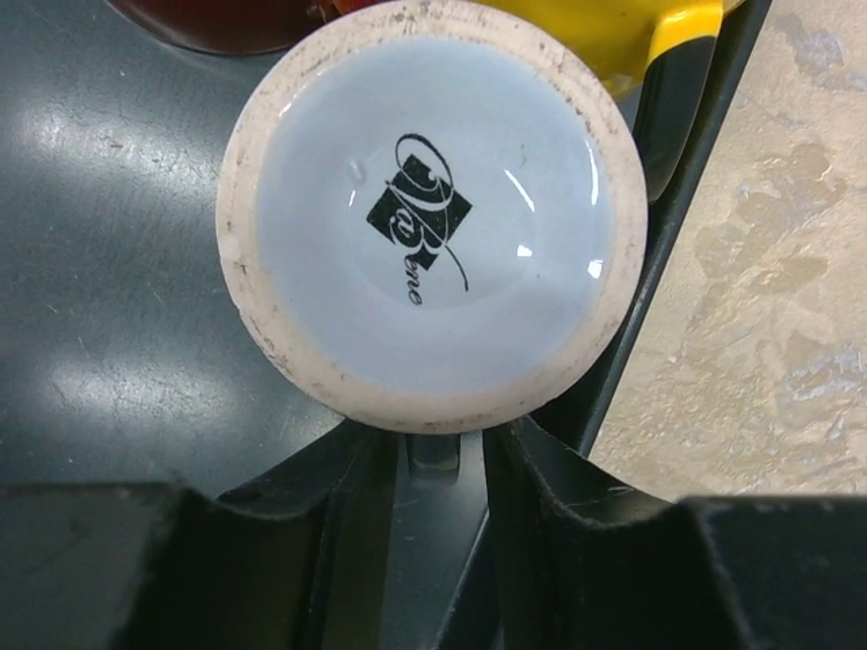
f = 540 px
Operator: If the white ceramic mug at column 431, row 209 is struck on the side facing toward the handle at column 684, row 34, which way does it get knocked from the camera's view, left or right?
Robot: Left
Operator: Of left or right, which half of the picture contains the handle at column 684, row 34?
Robot: Right
Operator: In a NumPy image array indexed as img[row, col] with row 0 at the top, is the row index of the handle at column 684, row 34 smaller than that of the white ceramic mug at column 431, row 209?
Robot: Yes
